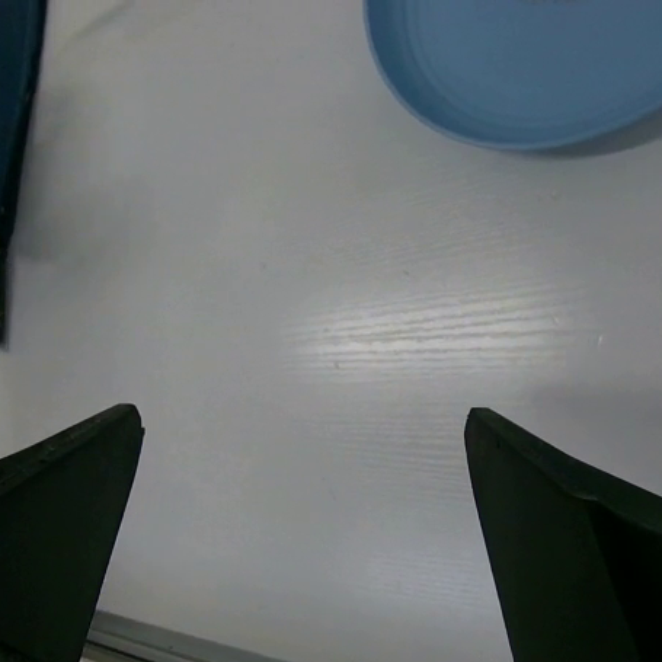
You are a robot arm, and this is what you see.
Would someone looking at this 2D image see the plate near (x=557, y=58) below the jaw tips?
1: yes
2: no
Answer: 2
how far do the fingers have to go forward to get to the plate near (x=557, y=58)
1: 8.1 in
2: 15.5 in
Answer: 1
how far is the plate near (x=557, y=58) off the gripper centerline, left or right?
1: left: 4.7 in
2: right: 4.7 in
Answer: 2
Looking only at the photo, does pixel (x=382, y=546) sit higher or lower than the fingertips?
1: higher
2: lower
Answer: 2
